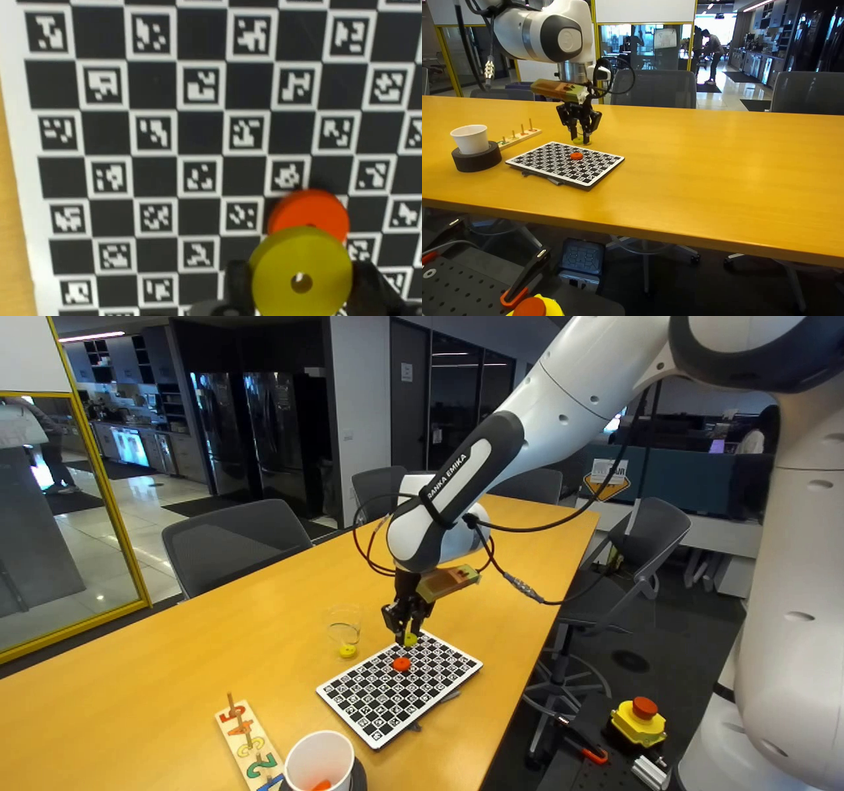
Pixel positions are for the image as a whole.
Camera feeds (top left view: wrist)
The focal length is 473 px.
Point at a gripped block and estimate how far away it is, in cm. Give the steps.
Pixel: (301, 311)
Edge pixels: (250, 278), (354, 278)
Span in pixels = 354 - 250 = 104 px
Physical span ~ 3.6 cm
Distance from the camera = focal length * physical span / span in pixels = 473 * 3.6 / 104 = 16.4 cm
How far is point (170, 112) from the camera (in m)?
0.199
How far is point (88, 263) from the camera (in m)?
0.226
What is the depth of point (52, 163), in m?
0.204
